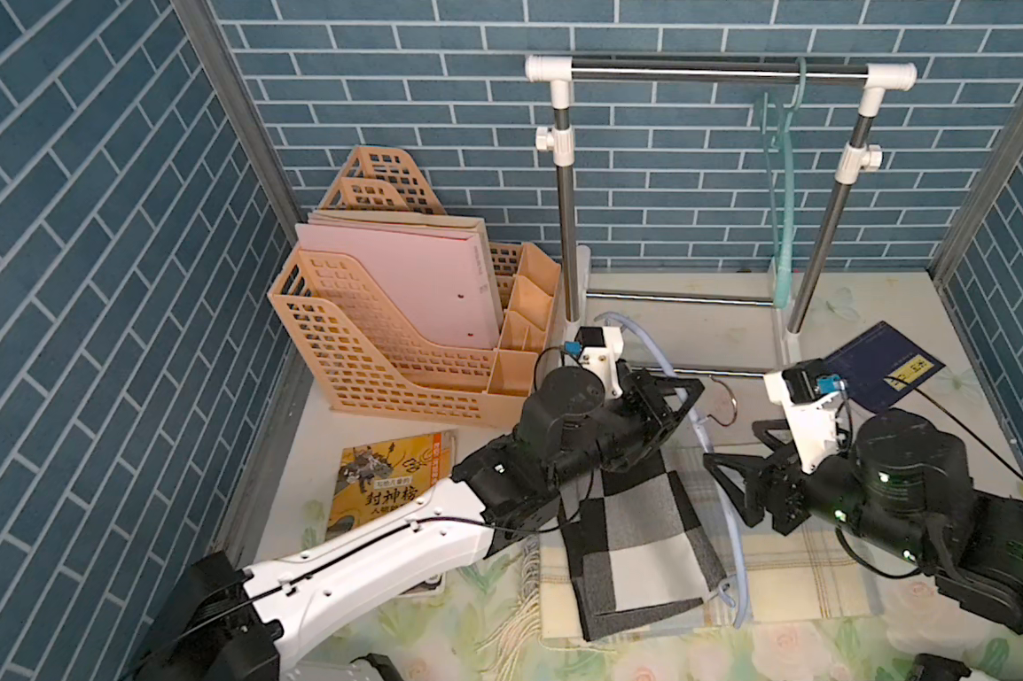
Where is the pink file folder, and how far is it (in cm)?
(441, 287), 92.3 cm
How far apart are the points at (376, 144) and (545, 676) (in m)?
0.815
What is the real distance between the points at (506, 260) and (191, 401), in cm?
53.5
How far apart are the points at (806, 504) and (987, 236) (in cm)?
81.5
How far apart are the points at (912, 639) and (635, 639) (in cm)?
35.2
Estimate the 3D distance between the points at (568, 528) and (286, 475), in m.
0.440
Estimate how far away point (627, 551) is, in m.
0.855
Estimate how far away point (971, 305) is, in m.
1.194
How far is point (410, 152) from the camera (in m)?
1.044
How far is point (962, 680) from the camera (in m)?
0.653
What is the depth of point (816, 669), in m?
0.805
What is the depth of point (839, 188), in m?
0.856
